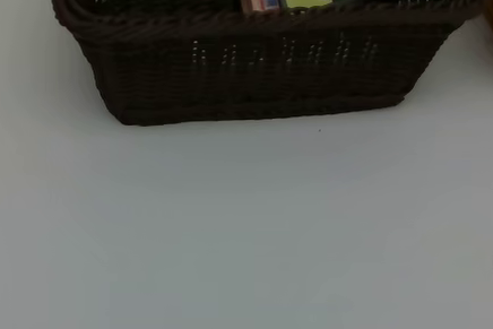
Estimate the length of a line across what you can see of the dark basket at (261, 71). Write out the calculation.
True span ≈ 24.2 cm
Edges: (86, 59), (431, 59)
Span in pixels = 431 - 86 = 345 px
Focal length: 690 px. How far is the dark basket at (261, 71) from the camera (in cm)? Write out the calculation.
Depth = focal length × true span / span in pixels = 690 × 24.2 / 345 = 48.4 cm
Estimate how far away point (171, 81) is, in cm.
48.6
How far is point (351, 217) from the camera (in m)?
0.470
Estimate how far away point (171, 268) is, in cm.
44.7
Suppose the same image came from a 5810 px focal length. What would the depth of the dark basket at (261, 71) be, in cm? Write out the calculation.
Depth = focal length × true span / span in pixels = 5810 × 24.2 / 345 = 407.5 cm
